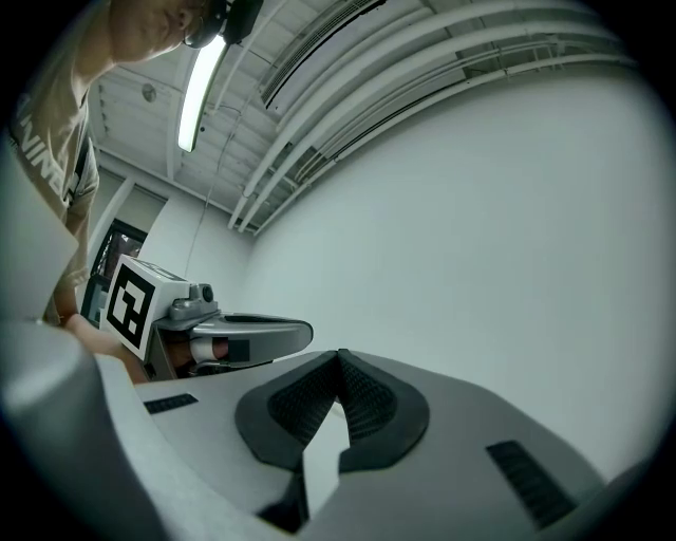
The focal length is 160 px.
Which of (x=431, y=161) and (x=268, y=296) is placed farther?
(x=268, y=296)

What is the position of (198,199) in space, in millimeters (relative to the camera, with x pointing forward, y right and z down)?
(1885, -2229, -1161)

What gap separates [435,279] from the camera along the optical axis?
44.2 centimetres

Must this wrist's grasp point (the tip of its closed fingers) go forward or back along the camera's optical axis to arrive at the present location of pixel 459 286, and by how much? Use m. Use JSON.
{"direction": "forward", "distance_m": 0.280}

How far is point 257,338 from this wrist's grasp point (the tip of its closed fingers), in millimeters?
61

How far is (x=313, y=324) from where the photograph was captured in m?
0.758

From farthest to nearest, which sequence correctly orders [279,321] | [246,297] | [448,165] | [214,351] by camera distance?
[246,297], [448,165], [279,321], [214,351]

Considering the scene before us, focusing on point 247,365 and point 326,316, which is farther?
point 326,316

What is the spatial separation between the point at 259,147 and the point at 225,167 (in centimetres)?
58.6

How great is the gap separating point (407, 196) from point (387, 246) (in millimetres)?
251

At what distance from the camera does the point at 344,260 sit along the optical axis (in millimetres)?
757

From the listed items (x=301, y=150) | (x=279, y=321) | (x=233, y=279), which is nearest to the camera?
(x=279, y=321)

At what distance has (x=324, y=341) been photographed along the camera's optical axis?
66.4 cm

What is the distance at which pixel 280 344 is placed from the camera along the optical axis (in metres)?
0.127

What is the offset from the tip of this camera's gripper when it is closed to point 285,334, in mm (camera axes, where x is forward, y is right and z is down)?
(24, -40, 1)

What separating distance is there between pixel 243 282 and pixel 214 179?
149.9 centimetres

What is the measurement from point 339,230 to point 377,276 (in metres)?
0.394

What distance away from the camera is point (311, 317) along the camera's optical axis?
0.787 metres

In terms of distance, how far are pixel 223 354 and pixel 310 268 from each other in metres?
0.849

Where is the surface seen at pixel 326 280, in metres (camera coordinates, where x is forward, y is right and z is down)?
(0.796, -0.066, 0.038)

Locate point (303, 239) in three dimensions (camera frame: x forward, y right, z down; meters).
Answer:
(1.148, -0.269, -0.249)

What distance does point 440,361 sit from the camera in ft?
1.160

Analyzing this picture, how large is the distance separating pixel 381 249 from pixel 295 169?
134.5 centimetres

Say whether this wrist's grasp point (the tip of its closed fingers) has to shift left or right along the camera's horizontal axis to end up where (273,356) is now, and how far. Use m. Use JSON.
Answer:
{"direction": "left", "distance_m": 0.051}

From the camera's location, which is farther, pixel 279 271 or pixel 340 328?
pixel 279 271

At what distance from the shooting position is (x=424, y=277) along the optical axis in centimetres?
47.0

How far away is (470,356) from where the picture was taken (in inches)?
12.12
